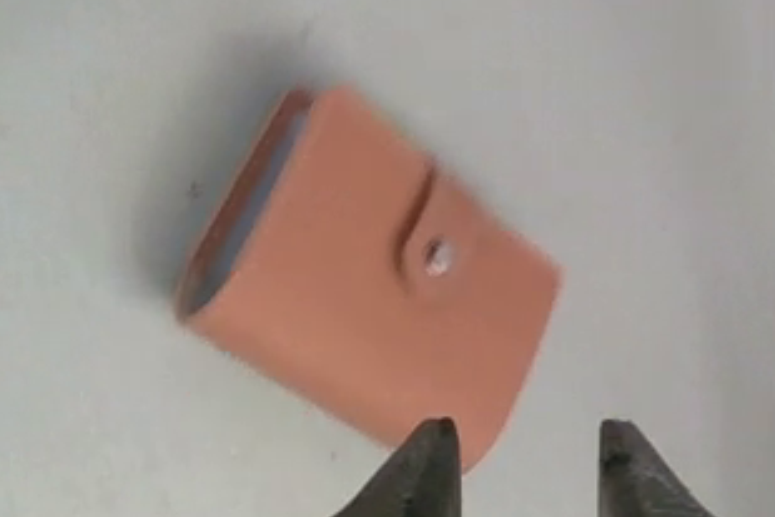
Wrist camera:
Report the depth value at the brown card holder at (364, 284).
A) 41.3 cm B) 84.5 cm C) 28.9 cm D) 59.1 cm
C)
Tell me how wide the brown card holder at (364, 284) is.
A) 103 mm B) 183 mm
A)
